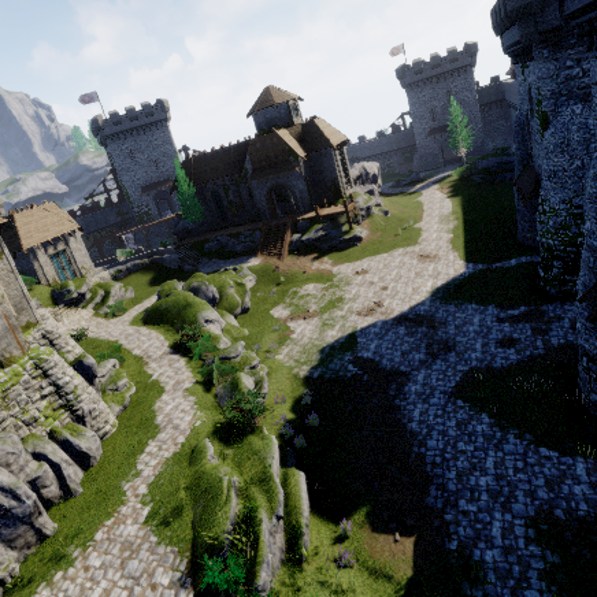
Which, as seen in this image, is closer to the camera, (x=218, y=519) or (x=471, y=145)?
(x=218, y=519)

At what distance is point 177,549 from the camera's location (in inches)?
562

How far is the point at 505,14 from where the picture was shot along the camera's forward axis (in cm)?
2415

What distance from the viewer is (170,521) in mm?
15159

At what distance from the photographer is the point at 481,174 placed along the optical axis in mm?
56720

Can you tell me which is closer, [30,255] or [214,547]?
[214,547]

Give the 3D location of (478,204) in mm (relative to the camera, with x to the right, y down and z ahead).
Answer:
(18813, -10134, 47643)

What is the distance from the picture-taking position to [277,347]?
1132 inches

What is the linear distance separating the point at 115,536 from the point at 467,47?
2945 inches

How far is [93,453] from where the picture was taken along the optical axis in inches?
740

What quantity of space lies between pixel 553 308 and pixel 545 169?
7838 mm

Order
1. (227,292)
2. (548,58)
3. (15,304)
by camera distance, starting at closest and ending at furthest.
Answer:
(15,304), (548,58), (227,292)

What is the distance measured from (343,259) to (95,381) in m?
26.4

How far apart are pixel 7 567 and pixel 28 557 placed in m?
0.72

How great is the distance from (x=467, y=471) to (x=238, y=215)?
41775 mm

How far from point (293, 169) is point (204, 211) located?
1495 centimetres

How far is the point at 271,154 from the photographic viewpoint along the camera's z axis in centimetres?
4563

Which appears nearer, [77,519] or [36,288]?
[77,519]

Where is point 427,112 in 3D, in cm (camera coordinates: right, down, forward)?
(2075, -3041, 7128)

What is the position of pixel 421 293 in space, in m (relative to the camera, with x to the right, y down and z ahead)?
(8.35, -0.47, 31.39)

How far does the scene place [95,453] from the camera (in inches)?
743

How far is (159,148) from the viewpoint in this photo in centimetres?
6585

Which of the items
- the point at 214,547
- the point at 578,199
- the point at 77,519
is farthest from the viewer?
the point at 578,199
